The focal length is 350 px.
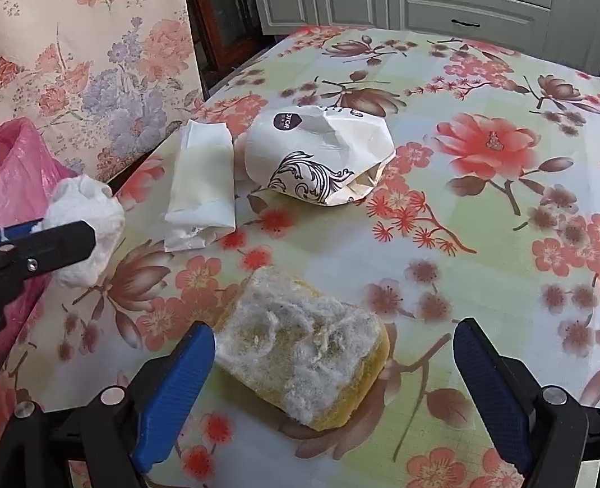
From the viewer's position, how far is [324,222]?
0.632 ft

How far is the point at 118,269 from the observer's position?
20.6 cm

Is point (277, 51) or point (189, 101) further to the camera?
point (189, 101)

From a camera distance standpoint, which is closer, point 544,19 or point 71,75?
point 71,75

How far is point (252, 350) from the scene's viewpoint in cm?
12.8

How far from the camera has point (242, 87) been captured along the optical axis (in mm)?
308

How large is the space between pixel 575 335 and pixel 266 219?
0.590 ft

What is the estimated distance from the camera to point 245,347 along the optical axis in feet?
0.426

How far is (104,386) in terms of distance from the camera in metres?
0.160

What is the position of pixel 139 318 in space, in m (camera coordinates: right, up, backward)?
(-0.093, -0.042, -0.181)

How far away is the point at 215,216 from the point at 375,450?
143 mm

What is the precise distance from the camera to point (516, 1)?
3.134 ft

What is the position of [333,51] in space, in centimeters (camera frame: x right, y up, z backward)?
(3.2, 20.3, -32.5)

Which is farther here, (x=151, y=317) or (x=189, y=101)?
(x=189, y=101)

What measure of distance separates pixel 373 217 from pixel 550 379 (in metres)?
0.126

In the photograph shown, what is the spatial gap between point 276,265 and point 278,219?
3.1 centimetres

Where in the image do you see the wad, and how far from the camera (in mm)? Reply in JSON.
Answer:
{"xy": [82, 200], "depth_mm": 151}

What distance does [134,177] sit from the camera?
0.260 metres
